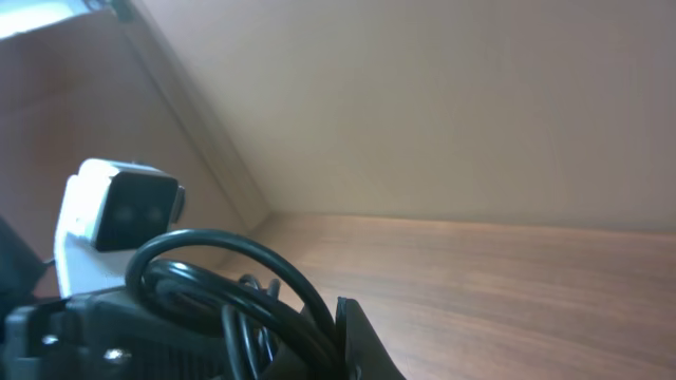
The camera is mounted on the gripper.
Comparing pixel (187, 135) with pixel (436, 293), the nearer to the camera is pixel (436, 293).
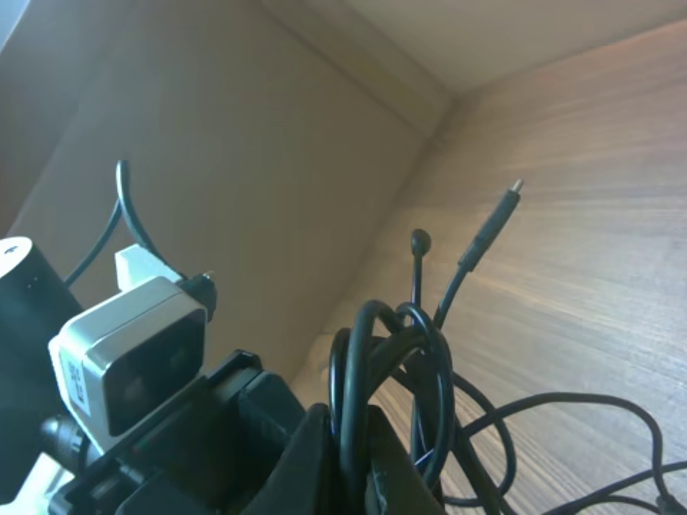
Comparing pixel (633, 185) with pixel (342, 455), the nearer to the camera is pixel (342, 455).
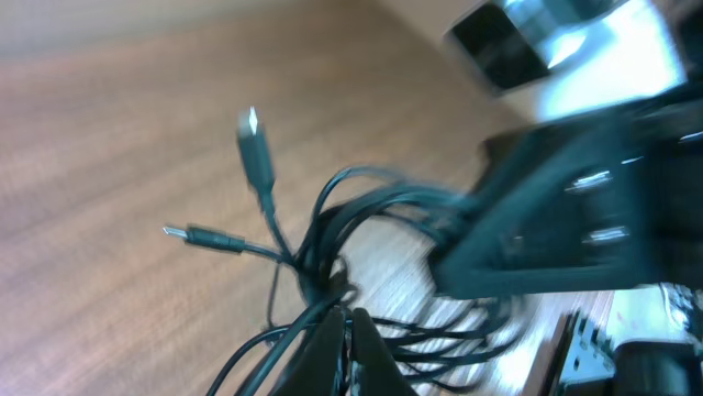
Comparing pixel (400, 299) with pixel (650, 177), the nearer to the camera is pixel (650, 177).
